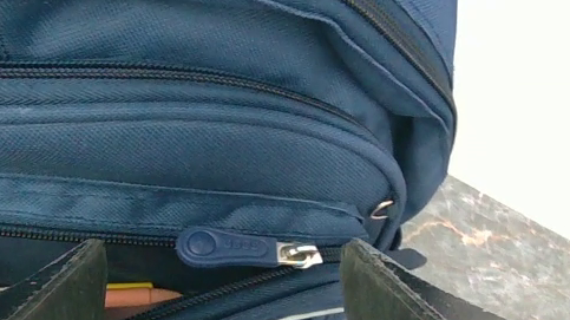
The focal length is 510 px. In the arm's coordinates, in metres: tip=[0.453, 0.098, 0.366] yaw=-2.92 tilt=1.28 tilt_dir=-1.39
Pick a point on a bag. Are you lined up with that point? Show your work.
Bag: at (145, 77)
Where the gripper would land if lowered straight down: (221, 252)
Offset right in the picture ≈ -0.024 m
Offset up in the picture ≈ 0.035 m
Picture right, in the arm's axes = (cos(yaw), sin(yaw)) = (cos(-2.92), sin(-2.92)) = (-0.976, -0.220)
Picture up, in the arm's axes = (-sin(yaw), cos(yaw)) = (0.220, -0.976)
Move = offset right × picture right + offset up × picture up = -0.024 × (-0.976, -0.220) + 0.035 × (0.220, -0.976) = (0.031, -0.029) m
New position = tip + move = (0.453, 0.098) + (0.031, -0.029) = (0.484, 0.069) m
Length of the move = √(0.031² + (-0.029)²) = 0.042 m
Lined up (within 0.02 m)? 0.042 ≥ 0.02, so no
